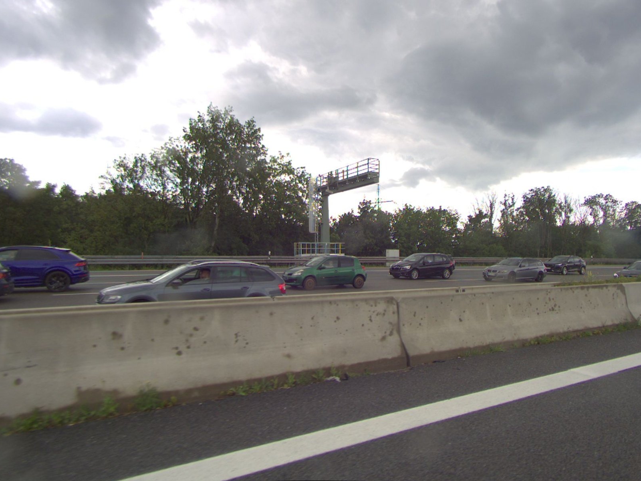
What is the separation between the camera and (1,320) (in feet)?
20.9

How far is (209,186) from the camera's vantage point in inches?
2415

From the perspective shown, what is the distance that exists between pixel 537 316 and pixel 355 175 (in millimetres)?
25200

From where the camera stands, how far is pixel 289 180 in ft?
202

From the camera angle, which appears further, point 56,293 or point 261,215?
point 261,215

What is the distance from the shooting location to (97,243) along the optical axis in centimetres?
4686

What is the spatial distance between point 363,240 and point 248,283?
218 ft

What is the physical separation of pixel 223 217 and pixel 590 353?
180 feet

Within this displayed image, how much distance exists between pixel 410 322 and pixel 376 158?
26.0m

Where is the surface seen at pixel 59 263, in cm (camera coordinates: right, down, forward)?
(-978, 81, 1473)

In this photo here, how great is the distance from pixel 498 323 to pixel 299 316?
11.3 feet

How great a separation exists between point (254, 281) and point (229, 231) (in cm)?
5563

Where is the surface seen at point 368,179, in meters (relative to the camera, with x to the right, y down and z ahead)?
(3.69, -4.52, 30.56)

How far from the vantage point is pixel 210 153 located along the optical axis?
48653 mm

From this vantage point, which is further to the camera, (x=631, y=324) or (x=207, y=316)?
(x=631, y=324)

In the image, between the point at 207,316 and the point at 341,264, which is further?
the point at 341,264

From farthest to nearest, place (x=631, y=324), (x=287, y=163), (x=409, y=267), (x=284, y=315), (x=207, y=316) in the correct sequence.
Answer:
(x=287, y=163) → (x=409, y=267) → (x=631, y=324) → (x=284, y=315) → (x=207, y=316)

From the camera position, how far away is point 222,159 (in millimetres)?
47338

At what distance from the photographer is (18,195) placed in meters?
65.1

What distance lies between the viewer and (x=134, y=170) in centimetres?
4821

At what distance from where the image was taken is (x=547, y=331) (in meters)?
6.49

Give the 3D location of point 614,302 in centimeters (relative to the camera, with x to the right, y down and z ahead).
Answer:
(597, 121, 802)

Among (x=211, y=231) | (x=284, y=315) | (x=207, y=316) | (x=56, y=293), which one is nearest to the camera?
(x=207, y=316)
